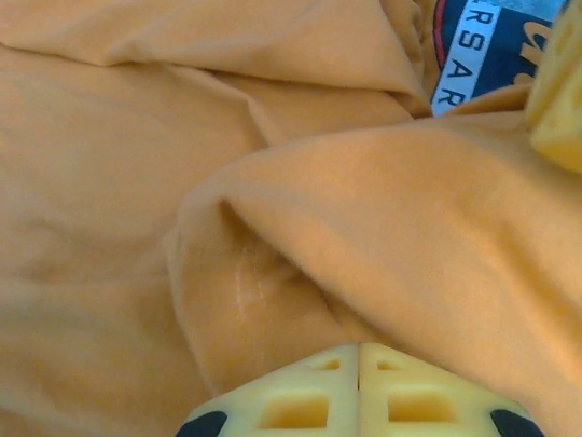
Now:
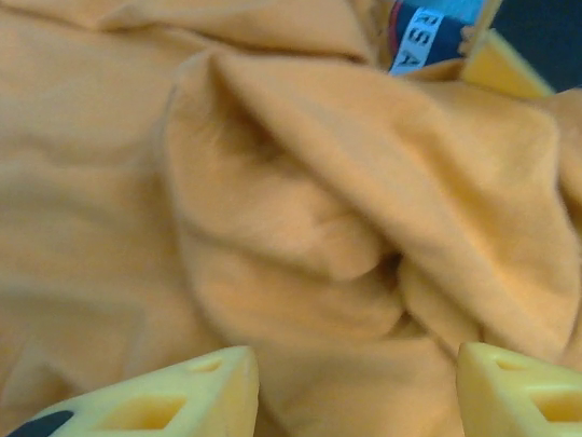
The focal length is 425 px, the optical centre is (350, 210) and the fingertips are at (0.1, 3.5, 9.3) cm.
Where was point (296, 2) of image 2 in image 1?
[323, 27]
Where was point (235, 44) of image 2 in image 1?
[255, 79]
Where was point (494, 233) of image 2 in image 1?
out of view
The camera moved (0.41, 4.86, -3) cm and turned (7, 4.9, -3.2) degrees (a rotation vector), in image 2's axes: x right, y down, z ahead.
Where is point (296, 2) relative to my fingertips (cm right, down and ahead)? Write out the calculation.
In image 1: (323, 27)
Lens distortion: small
With the camera's turn undone = (323, 27) rotated by (-7, -4.9, 3.2) degrees = (297, 82)
Shift in y = 82 - 2 = 80 px
Pixels from centre = 82 - 210 = -128 px
Depth = (focal length * move down - pixels from centre * move ahead) / shift = (425 * 4.86 - (-128) * (-3)) / 80 = (2065.5 - 384) / 80 = 1681.5 / 80 = 21.0 cm
Right of the camera = (x - centre x) * depth / focal length = (296 - 350) * 21.0 / 425 = -2.7 cm
Down from the camera = (y - centre y) * depth / focal length = (2 - 210) * 21.0 / 425 = -10.3 cm
From the fingertips = (right, down, depth) - fingertips = (-2.7, -10.3, 21.0) - (0.1, 3.5, 9.3) = (-2.8, -13.8, 11.7) cm
Between the fingers? no
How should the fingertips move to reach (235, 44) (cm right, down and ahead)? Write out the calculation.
In image 1: (255, 79)
Lens distortion: small
With the camera's turn undone = (255, 79) rotated by (-7, -4.9, 3.2) degrees = (226, 126)
Shift in y = 126 - 44 = 82 px
Pixels from centre = 126 - 210 = -84 px
Depth = (focal length * move down - pixels from centre * move ahead) / shift = (425 * 4.86 - (-84) * (-3)) / 82 = (2065.5 - 252) / 82 = 1813.5 / 82 = 22.1 cm
Right of the camera = (x - centre x) * depth / focal length = (235 - 350) * 22.1 / 425 = -6.0 cm
Down from the camera = (y - centre y) * depth / focal length = (44 - 210) * 22.1 / 425 = -8.6 cm
From the fingertips = (right, down, depth) - fingertips = (-6.0, -8.6, 22.1) - (0.1, 3.5, 9.3) = (-6.1, -12.1, 12.8) cm
Between the fingers? no
